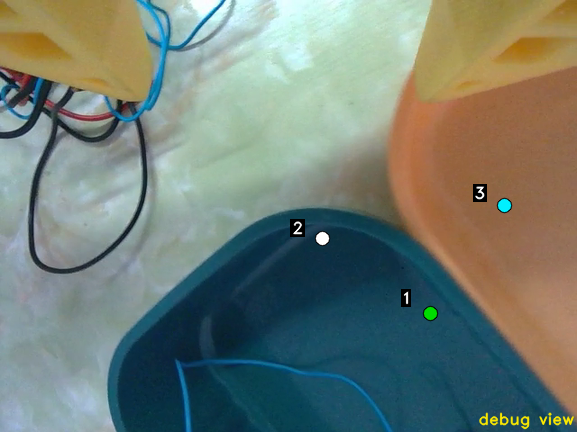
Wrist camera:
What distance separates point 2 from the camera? 0.184 m
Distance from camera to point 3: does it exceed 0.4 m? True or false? false
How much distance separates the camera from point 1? 0.174 m
